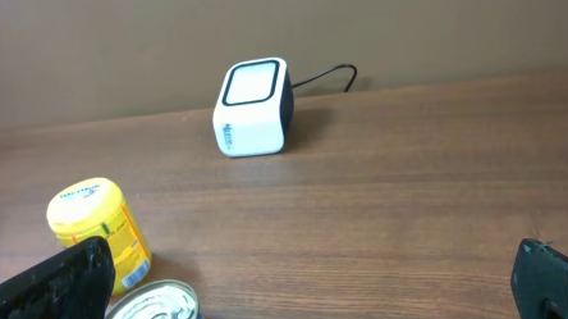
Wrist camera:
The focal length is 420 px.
**Question:** Is the white barcode scanner at [256, 99] left or right of the gripper, and by how much?
**Answer:** 0.075 meters left

**Question:** Fingertips to the tin can at [156, 311]: how far?
**Answer:** 0.255 meters

**Question:** Could you estimate how far the white barcode scanner at [256, 99] is from the camera?
**Answer:** 0.526 meters

